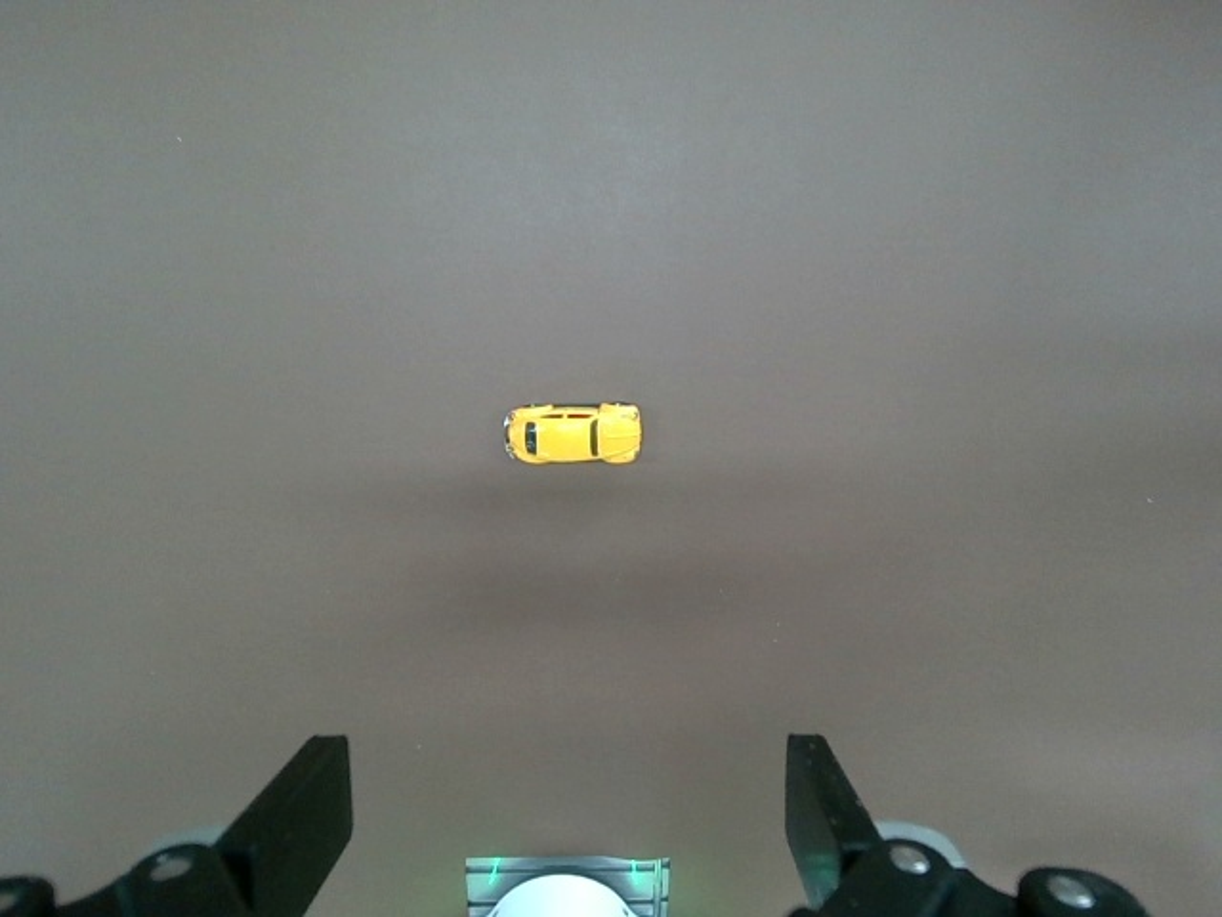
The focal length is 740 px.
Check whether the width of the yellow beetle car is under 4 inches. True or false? True
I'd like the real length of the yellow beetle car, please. Roughly 4.2 inches
